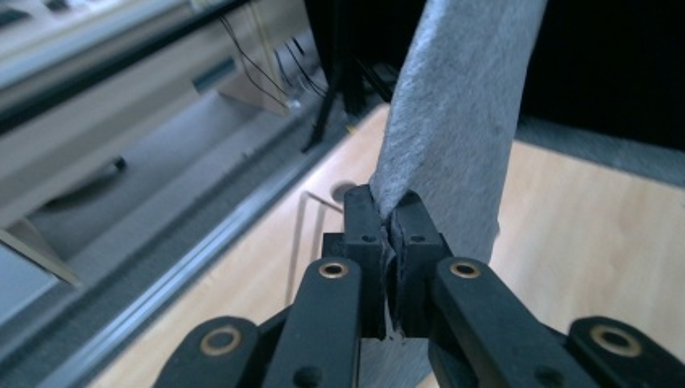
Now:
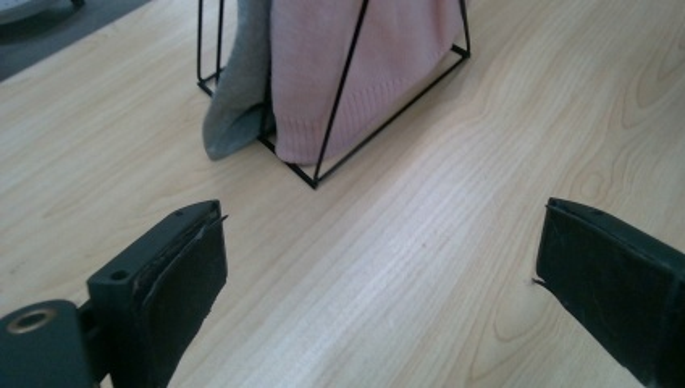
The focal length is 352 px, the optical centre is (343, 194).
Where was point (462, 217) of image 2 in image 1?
out of view
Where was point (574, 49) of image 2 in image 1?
[542, 272]
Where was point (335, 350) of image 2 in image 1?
out of view
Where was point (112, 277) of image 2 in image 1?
on the gripper
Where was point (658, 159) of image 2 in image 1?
hidden
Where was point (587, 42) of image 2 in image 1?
[549, 265]
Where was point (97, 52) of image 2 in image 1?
[203, 302]
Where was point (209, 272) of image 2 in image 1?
on the gripper
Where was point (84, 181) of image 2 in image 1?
out of view
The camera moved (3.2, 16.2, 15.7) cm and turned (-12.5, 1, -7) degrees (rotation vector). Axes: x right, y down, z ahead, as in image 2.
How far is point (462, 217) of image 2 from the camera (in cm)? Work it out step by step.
Match in image 1: out of view, so can't triangulate
Estimated depth: about 23.7 cm
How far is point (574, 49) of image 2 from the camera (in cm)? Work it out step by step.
Match in image 1: (542, 272)
Lens distortion: small
With the camera's turn undone = (542, 272) rotated by (12.5, -1, 7) degrees = (522, 216)
Shift in y = 216 - 49 = 167 px
Pixels from centre = 216 - 194 = 22 px
Depth = (focal length * move down - pixels from centre * move ahead) / shift = (352 * 16.2 - 22 * 15.7) / 167 = (5702.4 - 345.4) / 167 = 5357 / 167 = 32.1 cm
